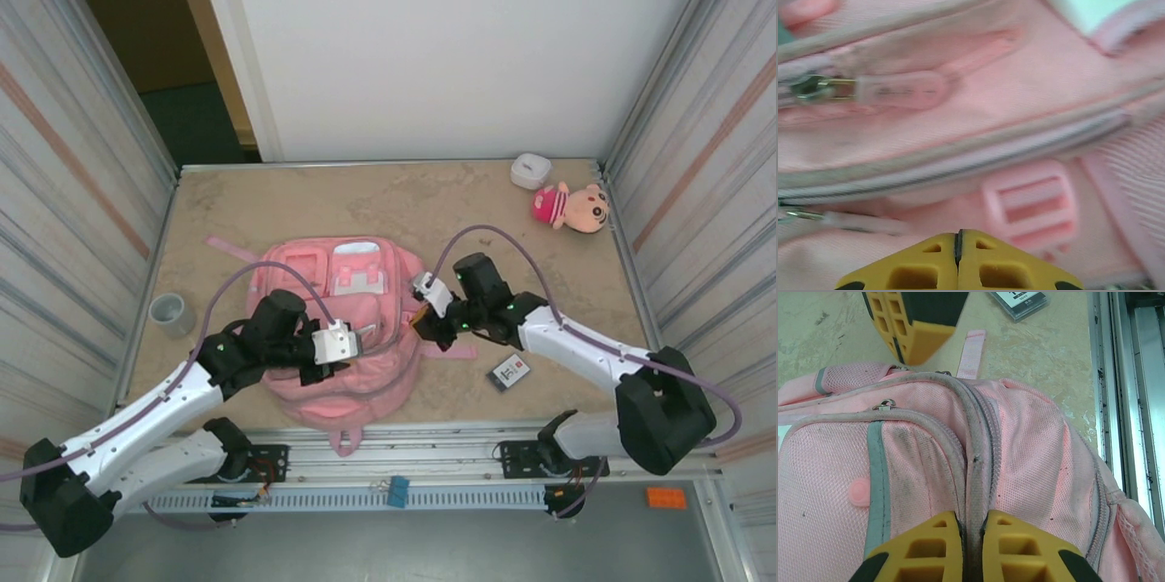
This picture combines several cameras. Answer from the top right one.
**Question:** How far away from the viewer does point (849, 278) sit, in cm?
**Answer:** 6.5

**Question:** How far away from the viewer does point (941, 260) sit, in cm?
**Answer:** 7.3

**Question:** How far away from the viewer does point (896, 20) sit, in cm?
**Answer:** 9.0

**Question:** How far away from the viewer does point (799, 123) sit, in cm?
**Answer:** 9.6

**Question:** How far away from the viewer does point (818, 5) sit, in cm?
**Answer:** 10.9

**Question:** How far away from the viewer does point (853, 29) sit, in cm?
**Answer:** 8.6

